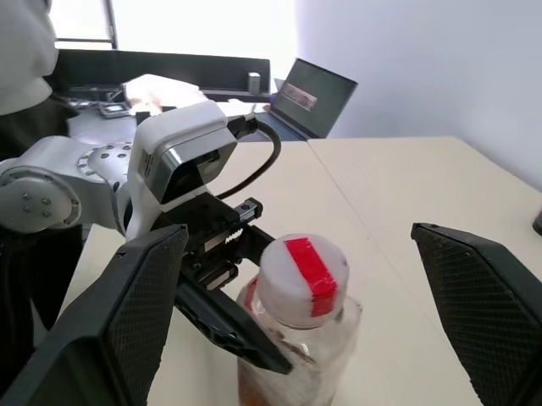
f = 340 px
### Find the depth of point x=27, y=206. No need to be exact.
approx. 238 mm

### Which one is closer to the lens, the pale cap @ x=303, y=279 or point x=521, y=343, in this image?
point x=521, y=343

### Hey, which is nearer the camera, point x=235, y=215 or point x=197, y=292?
point x=197, y=292

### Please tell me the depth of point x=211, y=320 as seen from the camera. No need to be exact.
approx. 155 mm

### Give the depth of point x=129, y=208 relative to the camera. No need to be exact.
approx. 218 mm

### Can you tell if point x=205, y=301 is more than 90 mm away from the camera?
yes

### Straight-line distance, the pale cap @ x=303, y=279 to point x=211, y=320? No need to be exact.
approx. 49 mm

